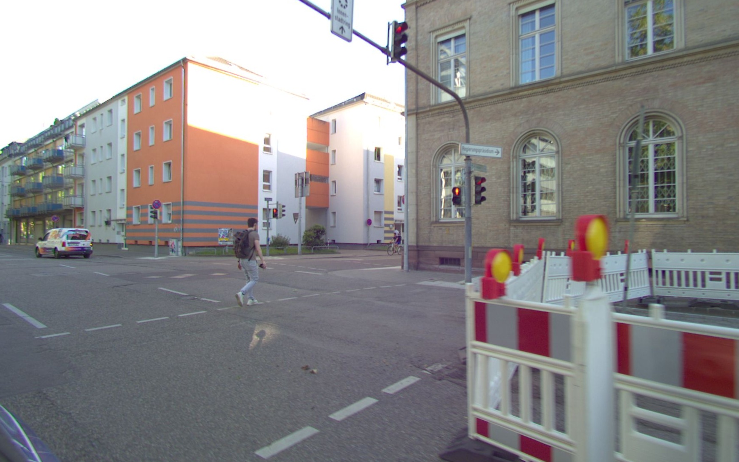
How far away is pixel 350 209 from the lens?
36587 millimetres

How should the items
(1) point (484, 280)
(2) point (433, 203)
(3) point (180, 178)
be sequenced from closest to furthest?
(1) point (484, 280)
(2) point (433, 203)
(3) point (180, 178)

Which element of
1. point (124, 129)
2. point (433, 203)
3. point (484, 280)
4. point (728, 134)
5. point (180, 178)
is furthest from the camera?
point (124, 129)

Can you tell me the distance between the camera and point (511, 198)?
1389 cm

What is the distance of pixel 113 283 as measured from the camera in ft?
39.5

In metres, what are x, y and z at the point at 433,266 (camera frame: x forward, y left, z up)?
(15.65, -2.35, -1.26)

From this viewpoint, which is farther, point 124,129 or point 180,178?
point 124,129

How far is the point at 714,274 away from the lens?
8728 mm

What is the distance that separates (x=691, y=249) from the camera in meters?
10.9

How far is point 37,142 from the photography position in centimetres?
5178

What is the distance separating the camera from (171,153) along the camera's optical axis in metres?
28.1

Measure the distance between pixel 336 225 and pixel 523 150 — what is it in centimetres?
2565

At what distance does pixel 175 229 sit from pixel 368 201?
50.2 ft

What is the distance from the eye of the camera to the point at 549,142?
43.6ft

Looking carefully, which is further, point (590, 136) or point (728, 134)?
point (590, 136)

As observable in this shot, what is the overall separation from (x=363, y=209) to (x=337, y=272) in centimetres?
1837

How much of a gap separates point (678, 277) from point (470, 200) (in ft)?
22.3

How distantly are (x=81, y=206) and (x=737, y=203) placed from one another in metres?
45.7

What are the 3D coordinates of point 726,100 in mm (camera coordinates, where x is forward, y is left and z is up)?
(10492, -8710, 3098)

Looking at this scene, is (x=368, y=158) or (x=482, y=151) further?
(x=368, y=158)

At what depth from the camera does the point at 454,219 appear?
16.4 meters

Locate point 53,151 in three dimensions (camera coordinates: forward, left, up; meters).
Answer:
(43.33, 32.77, 7.96)

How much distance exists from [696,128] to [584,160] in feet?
8.63
